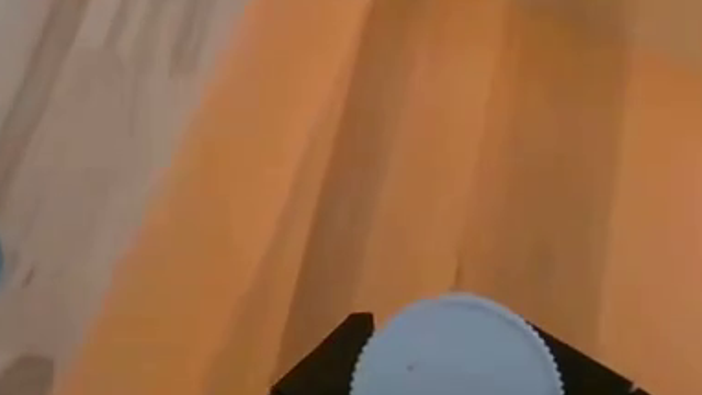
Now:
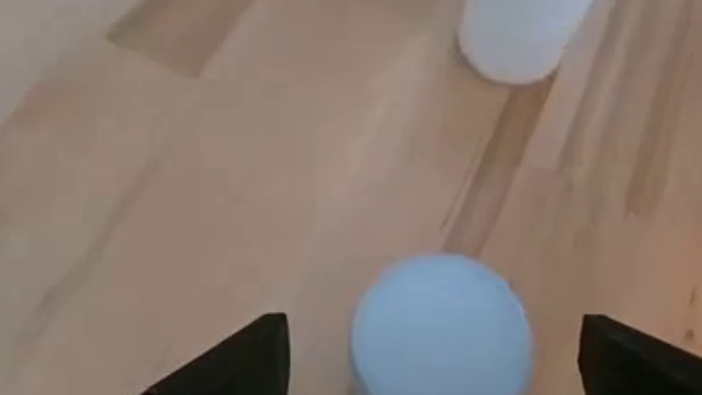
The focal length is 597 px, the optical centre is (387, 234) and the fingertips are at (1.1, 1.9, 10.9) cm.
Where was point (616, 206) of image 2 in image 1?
[162, 69]
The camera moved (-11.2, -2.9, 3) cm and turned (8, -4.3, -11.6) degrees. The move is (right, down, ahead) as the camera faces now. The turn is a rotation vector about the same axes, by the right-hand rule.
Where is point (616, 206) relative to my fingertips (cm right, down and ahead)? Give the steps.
Match in image 1: (162, 69)
Lens distortion: small
With the camera's turn undone = (162, 69) rotated by (-8, 4.3, 11.6) degrees = (245, 123)
Disparity in x = 245 - 616 = -371 px
Pixels from centre = 245 - 387 = -142 px
Depth = (focal length * move right - pixels from centre * move ahead) / disparity = (597 * (-11.2) - (-142) * 3) / (-371) = (-6686.4 - (-426)) / (-371) = -6260.4 / (-371) = 16.9 cm
Right of the camera = (x - centre x) * depth / focal length = (616 - 387) * 16.9 / 597 = 6.5 cm
Down from the camera = (y - centre y) * depth / focal length = (206 - 234) * 16.9 / 597 = -0.8 cm
Offset = (right, down, depth) - fingertips = (6.5, -0.8, 16.9) - (1.1, 1.9, 10.9) = (5.4, -2.7, 6.0) cm
Would the fingertips close on that exact spot? no
